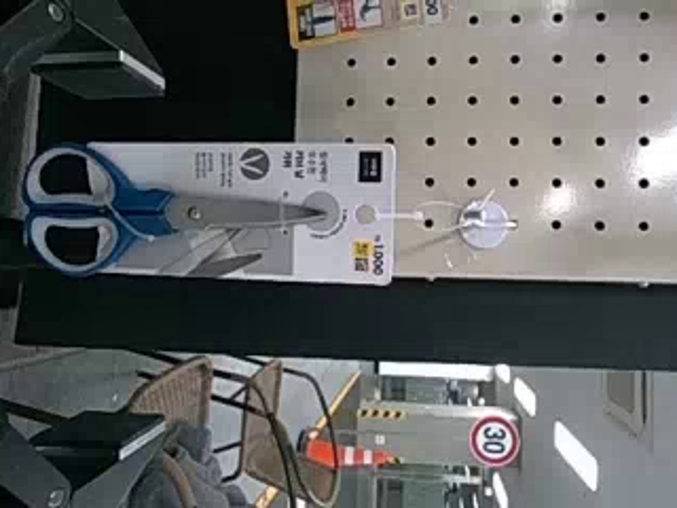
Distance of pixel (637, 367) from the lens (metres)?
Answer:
0.300 metres.
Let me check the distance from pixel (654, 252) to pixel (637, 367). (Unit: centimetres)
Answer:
8.3 centimetres.
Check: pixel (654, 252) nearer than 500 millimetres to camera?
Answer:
Yes.
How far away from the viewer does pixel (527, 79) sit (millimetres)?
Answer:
296 millimetres.
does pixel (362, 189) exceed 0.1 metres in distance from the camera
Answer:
Yes.
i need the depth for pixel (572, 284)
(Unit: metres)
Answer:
0.305 metres.
